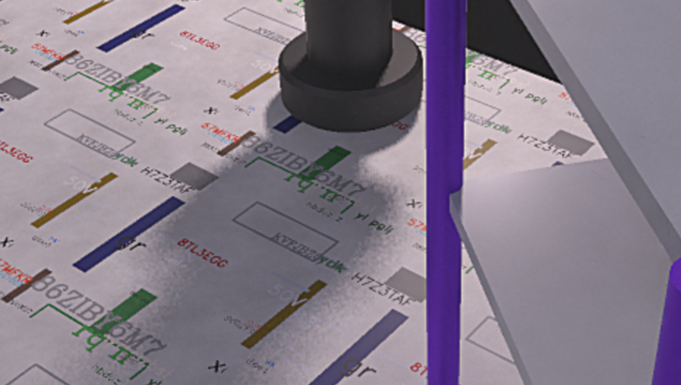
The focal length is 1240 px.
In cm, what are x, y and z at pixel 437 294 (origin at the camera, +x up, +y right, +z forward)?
(-5.0, 4.7, 60.4)

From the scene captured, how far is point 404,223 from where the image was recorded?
2.630 feet

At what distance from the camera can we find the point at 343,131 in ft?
2.887

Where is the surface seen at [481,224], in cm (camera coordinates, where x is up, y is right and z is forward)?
(-1.4, 6.2, 54.6)

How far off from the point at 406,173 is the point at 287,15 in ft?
0.779

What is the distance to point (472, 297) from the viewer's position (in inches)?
29.22

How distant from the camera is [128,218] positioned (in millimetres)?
818

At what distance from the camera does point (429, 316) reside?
0.617 meters

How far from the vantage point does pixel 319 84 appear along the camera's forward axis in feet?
2.862

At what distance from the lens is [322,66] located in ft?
2.888

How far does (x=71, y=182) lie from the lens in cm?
85.3

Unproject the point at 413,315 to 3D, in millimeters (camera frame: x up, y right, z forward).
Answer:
(-73, 43, 733)

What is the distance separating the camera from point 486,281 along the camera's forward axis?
51.8 cm
